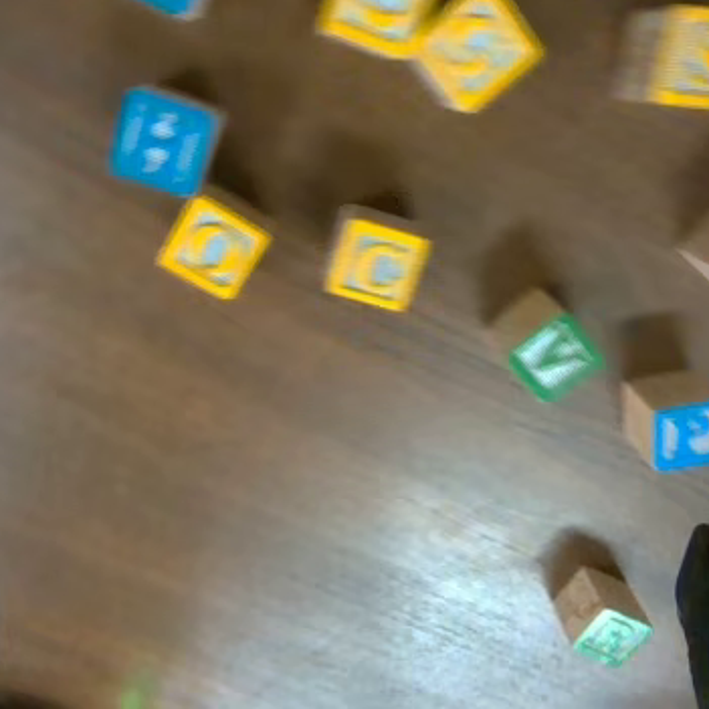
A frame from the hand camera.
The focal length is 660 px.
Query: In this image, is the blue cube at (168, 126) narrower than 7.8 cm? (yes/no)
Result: yes
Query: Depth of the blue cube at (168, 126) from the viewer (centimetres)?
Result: 22.5 cm or so.
